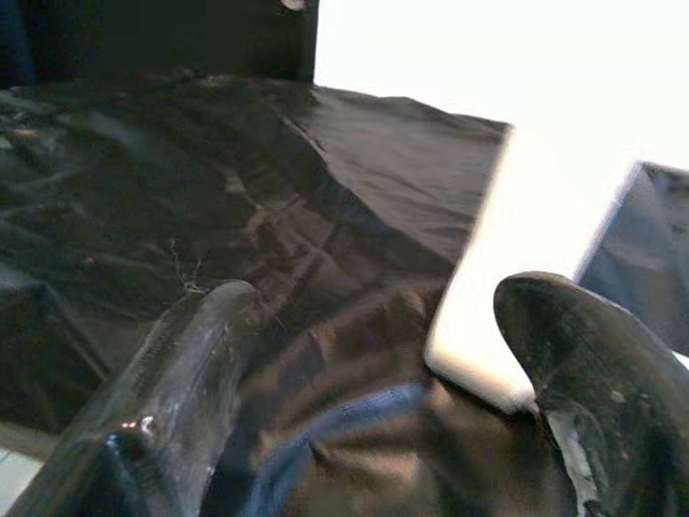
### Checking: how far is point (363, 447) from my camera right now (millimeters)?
139mm.

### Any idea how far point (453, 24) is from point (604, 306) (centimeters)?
Somewhere around 72.4cm.

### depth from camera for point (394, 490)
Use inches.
Maybe 5.1in.

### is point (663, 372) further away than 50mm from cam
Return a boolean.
True

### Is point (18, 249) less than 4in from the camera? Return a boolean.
False

